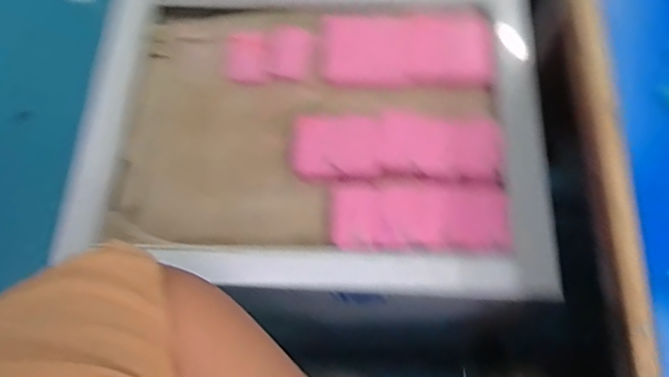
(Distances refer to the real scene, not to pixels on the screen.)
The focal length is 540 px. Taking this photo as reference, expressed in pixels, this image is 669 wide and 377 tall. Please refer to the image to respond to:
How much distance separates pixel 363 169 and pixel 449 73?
0.173m

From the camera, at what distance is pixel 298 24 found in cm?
68.5

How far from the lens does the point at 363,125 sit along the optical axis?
615 mm

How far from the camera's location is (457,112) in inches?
24.43

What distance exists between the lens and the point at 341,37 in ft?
2.226

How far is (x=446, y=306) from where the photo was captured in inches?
27.11

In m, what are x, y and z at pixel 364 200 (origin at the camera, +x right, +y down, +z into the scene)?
(0.032, 0.013, 0.574)

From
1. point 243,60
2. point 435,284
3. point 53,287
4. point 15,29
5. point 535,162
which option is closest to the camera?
point 53,287

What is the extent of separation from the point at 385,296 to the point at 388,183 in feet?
0.398

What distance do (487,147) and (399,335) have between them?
0.567 meters

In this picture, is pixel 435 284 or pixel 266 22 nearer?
pixel 435 284

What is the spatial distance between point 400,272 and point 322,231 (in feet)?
0.328

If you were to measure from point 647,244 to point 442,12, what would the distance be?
1.307 feet

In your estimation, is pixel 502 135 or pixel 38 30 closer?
pixel 502 135

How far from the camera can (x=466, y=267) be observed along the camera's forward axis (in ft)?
1.717

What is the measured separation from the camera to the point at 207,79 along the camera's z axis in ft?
2.090

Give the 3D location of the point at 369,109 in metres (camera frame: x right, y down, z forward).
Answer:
(0.041, -0.092, 0.629)

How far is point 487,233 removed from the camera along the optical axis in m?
0.554

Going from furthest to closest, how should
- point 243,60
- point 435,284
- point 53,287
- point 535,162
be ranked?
point 243,60 → point 535,162 → point 435,284 → point 53,287

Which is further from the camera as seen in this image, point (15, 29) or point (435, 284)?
point (15, 29)

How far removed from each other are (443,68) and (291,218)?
260 millimetres

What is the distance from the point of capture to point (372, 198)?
0.576m

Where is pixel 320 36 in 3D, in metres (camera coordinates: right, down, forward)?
(-0.017, -0.192, 0.679)
